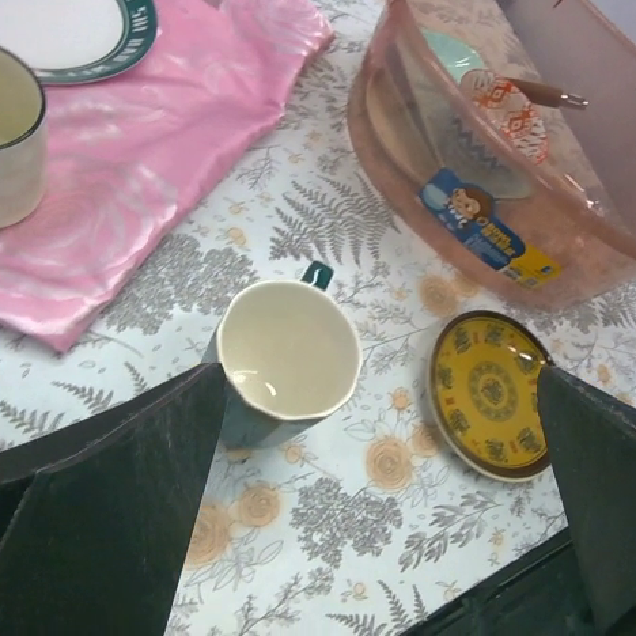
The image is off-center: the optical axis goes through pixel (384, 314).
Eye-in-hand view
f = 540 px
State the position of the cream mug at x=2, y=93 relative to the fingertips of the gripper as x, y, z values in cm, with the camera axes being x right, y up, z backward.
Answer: -23.6, 15.5, -17.6
